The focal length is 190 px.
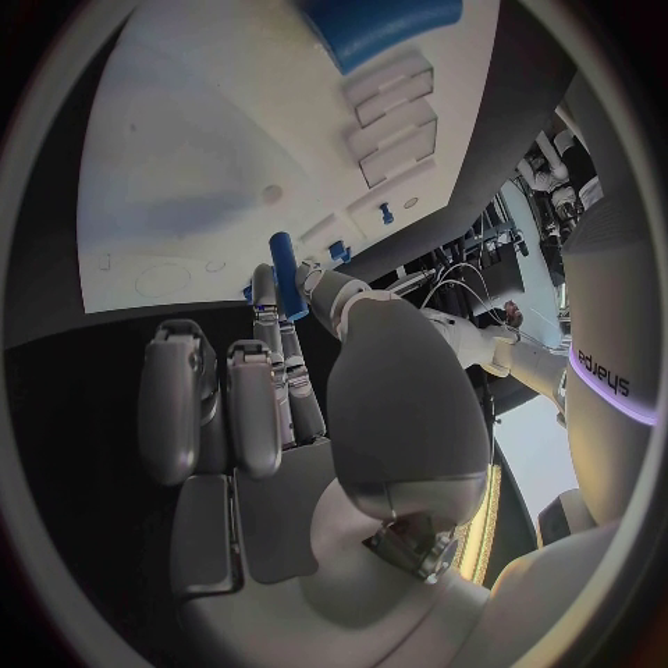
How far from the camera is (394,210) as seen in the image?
22.9cm

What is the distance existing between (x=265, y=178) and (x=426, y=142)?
0.13 meters

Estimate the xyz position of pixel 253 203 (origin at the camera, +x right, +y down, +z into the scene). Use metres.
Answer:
(-0.063, -0.087, 0.135)

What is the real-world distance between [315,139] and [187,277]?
0.17 meters

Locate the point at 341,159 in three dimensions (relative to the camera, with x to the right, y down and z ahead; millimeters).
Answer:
(10, -114, 128)

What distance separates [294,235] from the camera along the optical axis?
0.683 ft

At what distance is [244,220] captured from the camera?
0.481ft

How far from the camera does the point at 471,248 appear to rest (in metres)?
1.15

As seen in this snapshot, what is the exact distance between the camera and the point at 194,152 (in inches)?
2.77

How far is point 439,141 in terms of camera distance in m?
0.13

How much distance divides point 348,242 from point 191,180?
22.7 cm

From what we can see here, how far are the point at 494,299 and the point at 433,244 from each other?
43.44 inches

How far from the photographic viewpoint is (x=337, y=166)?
5.26 inches

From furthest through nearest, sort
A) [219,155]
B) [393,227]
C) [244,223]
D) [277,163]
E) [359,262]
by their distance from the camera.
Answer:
[359,262]
[393,227]
[244,223]
[277,163]
[219,155]

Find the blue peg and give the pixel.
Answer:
(288, 269)

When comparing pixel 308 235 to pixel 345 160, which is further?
pixel 308 235

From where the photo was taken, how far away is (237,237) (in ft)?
0.53

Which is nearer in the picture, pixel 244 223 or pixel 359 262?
pixel 244 223
